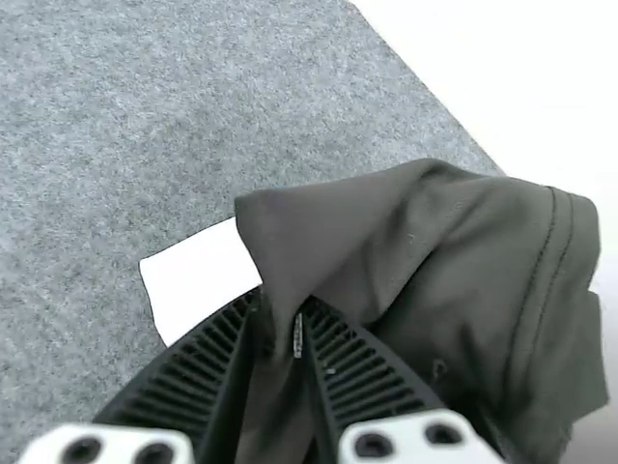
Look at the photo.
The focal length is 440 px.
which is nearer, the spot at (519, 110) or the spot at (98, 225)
The spot at (98, 225) sits closer.
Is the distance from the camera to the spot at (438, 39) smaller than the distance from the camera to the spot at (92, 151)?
no
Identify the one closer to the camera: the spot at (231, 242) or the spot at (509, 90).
The spot at (231, 242) is closer.
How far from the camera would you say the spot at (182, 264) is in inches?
Close to 12.1in.
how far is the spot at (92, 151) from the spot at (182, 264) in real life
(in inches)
Looks like 4.2in.
